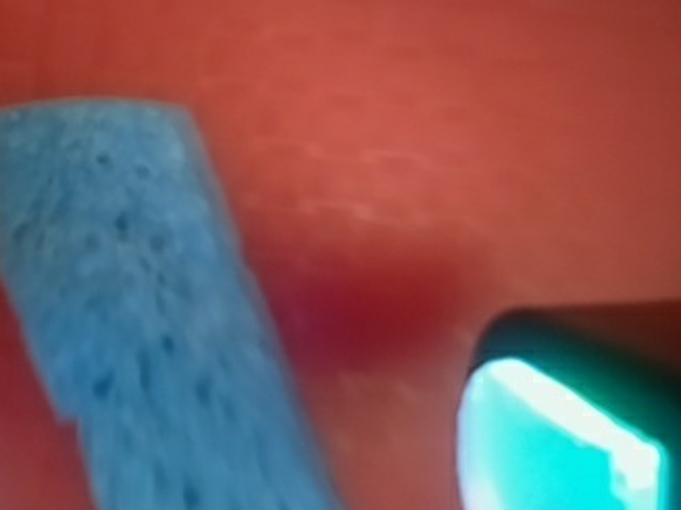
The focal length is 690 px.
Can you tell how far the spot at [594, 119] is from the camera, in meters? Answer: 0.107 meters
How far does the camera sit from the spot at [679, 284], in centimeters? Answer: 11.0 centimeters
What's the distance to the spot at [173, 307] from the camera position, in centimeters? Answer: 7.6 centimeters
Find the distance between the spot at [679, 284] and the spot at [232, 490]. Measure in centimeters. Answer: 7.4 centimeters
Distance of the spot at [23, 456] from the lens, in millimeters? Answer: 94 millimeters
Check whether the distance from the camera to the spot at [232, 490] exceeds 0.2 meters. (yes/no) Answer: no
